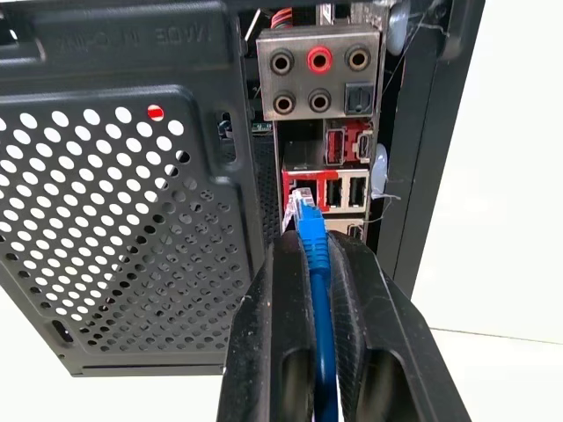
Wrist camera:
<question>So which is further, point [208, 209] or point [369, 377]? Reply in plain English.</question>
<answer>I'd go with point [208, 209].</answer>
<question>For this image, determine the depth of point [371, 333]. Reply in plain English.</question>
<answer>2.3 inches or so.</answer>
<question>What's the as-the-crow-flies distance from point [369, 377] to point [41, 160]? Reply in plain English.</question>
<answer>Roughly 4.9 inches in a straight line.</answer>
<question>How much depth separates point [41, 160] from point [122, 328]? Reply in plain English.</question>
<answer>The gap is 2.2 inches.</answer>
<question>I'm wondering how far point [199, 286] is from point [208, 209]. Reply in plain English.</question>
<answer>Approximately 1.7 inches.</answer>
